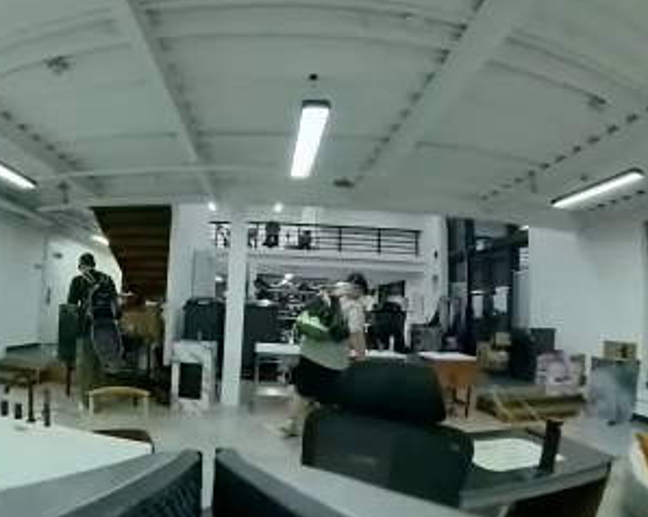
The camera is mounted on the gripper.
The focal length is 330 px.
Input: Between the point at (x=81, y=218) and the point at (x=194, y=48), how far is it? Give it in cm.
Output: 394.3 cm
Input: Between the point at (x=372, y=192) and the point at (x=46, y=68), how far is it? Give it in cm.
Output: 384.8 cm
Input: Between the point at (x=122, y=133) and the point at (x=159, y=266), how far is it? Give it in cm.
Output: 246.3 cm
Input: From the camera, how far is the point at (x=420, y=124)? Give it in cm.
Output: 265.2 cm
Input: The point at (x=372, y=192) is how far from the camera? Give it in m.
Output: 4.505 m
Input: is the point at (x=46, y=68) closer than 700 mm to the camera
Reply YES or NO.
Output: NO
